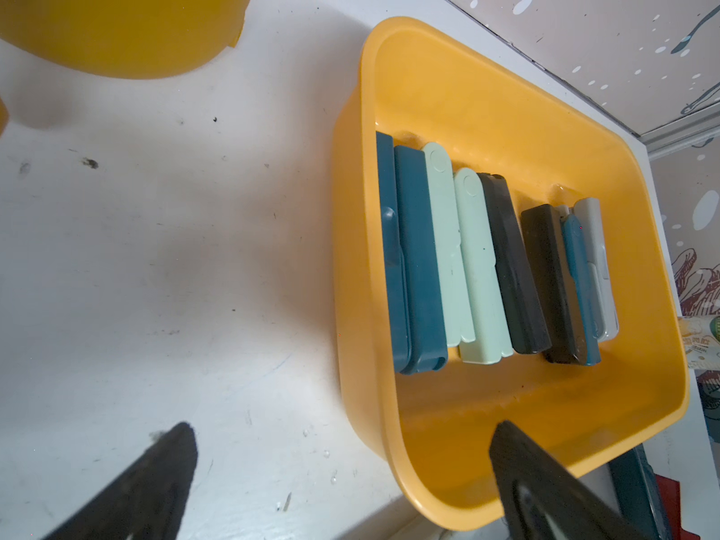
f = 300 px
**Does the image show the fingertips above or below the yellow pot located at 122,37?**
In the image, the fingertips are below the yellow pot located at 122,37.

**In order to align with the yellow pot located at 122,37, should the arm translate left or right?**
Going by the photo, left.

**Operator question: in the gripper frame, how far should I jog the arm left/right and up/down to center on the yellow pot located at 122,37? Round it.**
You'd move 0.10 meters left and 0.11 meters up.

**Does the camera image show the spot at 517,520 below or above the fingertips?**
The spot at 517,520 appears below the fingertips in the camera image.

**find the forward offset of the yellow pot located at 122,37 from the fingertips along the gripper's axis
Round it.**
0.10 meters or so.

